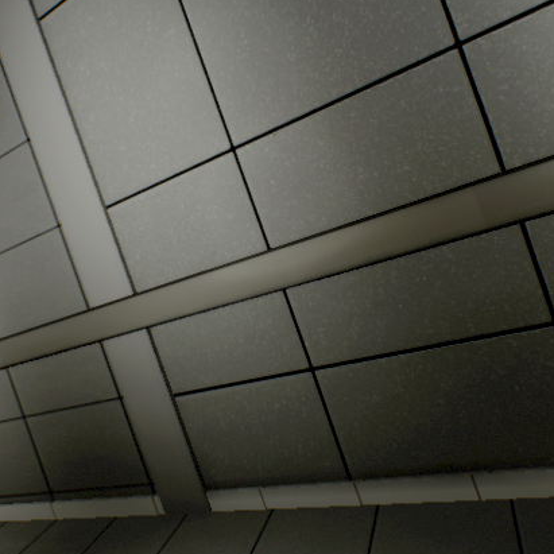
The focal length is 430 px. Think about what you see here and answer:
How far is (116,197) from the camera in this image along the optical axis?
2.07 m

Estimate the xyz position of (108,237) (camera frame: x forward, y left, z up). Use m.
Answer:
(2.11, 0.84, 0.20)

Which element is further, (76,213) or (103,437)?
(103,437)

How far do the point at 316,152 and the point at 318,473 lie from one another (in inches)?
55.0

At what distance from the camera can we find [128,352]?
7.31 feet

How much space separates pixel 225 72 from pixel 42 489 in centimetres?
272

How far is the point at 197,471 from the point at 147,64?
6.47ft

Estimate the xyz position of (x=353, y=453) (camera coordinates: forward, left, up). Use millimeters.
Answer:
(1942, -319, -733)

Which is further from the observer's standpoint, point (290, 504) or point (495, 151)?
point (290, 504)

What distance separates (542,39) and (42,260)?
2.46 metres

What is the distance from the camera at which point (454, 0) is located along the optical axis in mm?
1384

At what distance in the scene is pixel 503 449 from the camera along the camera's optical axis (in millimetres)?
1715

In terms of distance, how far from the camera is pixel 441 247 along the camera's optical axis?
1604 millimetres

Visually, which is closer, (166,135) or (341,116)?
(341,116)

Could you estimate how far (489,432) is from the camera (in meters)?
1.72

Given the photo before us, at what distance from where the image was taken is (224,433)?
2166 millimetres

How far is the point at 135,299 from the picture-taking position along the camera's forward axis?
2109 millimetres

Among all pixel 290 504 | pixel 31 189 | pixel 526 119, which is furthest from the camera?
pixel 31 189

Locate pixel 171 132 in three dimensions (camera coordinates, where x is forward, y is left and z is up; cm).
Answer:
(187, 48, 66)

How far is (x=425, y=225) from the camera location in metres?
1.56

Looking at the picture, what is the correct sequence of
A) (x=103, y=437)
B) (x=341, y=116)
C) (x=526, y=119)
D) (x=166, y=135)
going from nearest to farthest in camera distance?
(x=526, y=119), (x=341, y=116), (x=166, y=135), (x=103, y=437)

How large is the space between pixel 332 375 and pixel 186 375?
735mm

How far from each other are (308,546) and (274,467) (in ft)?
1.15
